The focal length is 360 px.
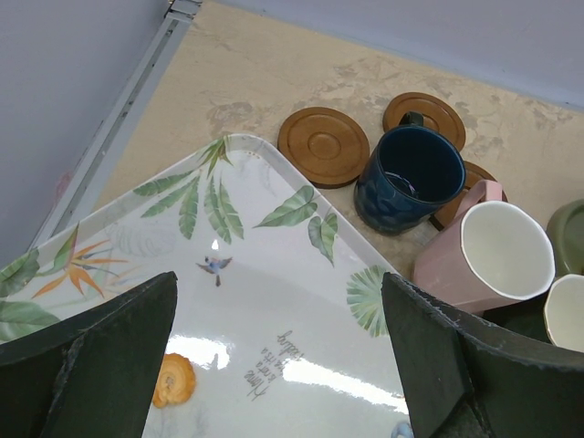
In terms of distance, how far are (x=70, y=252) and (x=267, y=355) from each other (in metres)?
0.203

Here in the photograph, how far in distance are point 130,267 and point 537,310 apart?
0.342 meters

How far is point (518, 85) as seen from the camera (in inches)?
21.18

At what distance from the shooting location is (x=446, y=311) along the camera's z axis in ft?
0.329

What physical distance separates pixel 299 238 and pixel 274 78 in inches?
8.82

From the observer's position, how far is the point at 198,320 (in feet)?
1.036

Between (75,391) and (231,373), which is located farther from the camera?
(231,373)

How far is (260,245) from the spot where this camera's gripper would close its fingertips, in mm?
209

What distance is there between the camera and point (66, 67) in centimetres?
35.3

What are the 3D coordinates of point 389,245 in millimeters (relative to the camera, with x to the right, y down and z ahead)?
(99, 26, 386)

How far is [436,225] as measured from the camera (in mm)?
403

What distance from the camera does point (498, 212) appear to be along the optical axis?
11.72 inches

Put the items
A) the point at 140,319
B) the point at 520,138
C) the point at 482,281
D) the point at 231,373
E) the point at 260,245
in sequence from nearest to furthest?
the point at 140,319
the point at 482,281
the point at 231,373
the point at 260,245
the point at 520,138

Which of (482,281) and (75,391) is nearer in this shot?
(75,391)

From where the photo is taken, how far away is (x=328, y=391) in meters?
0.310

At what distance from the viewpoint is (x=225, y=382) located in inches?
11.76

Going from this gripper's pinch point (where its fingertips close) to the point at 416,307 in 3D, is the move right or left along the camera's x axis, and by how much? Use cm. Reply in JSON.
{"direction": "right", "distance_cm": 4.4}

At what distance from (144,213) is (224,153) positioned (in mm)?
106

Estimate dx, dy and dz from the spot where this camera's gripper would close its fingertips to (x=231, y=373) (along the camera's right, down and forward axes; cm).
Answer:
(-4.9, 10.5, 15.4)

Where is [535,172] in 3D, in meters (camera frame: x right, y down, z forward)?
(0.315, -0.066, 0.467)

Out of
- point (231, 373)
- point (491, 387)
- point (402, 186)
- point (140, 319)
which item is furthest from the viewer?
point (402, 186)

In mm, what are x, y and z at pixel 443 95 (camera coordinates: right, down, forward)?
(205, -179, 499)

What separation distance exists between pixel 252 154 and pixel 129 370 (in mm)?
318

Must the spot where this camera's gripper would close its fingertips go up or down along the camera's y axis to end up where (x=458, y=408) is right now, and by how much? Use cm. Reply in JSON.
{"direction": "down", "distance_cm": 1.8}

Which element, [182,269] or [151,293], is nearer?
[151,293]

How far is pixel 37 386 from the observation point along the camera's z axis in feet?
0.222

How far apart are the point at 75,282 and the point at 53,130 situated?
15.9 cm
